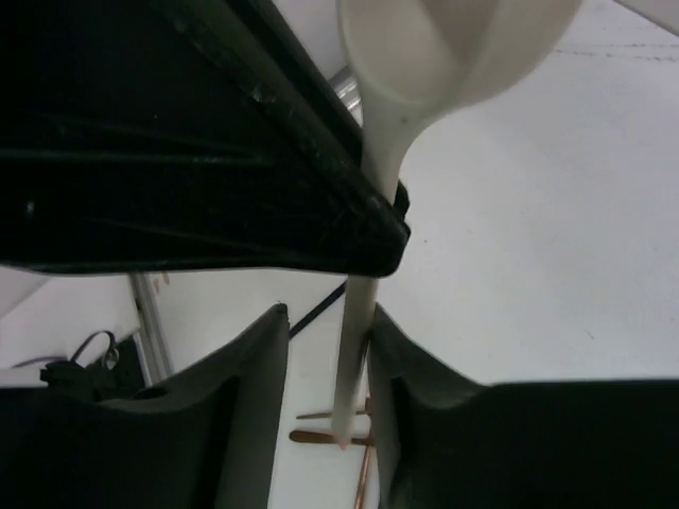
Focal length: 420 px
The surface at (392, 116) and the surface at (73, 58) sit about 6 centimeters from each other.
Looking through the camera, the surface at (73, 58) is about 7 centimeters away.
The estimated depth of the surface at (163, 191) from the camera is 8 centimeters.
The surface at (591, 72) and the surface at (163, 191) are 53 centimeters apart.
Comparing the surface at (258, 262) with the surface at (539, 337), the nearer to the camera is the surface at (258, 262).
Relative to the camera, the surface at (591, 72) sits at a depth of 46 centimeters.
The camera is separated from the surface at (400, 341) by 10 centimeters.
The Euclidean distance from the surface at (539, 337) to the surface at (400, 341) measures 33 centimeters.
